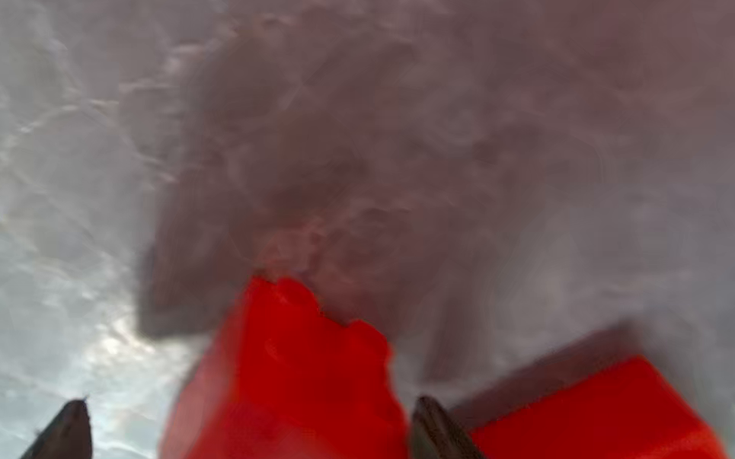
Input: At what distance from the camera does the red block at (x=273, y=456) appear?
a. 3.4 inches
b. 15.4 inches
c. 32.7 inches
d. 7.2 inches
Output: a. 3.4 inches
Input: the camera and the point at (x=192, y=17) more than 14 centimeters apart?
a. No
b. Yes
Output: a. No
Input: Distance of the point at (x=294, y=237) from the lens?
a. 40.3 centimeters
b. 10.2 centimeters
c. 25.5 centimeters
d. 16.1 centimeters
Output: b. 10.2 centimeters
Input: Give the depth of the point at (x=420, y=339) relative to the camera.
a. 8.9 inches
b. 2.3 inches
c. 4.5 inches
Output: c. 4.5 inches
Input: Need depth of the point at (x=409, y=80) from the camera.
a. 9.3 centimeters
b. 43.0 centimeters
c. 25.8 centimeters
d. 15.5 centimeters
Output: a. 9.3 centimeters
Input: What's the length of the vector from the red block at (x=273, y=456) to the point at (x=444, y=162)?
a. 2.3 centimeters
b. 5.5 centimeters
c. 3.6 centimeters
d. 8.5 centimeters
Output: b. 5.5 centimeters
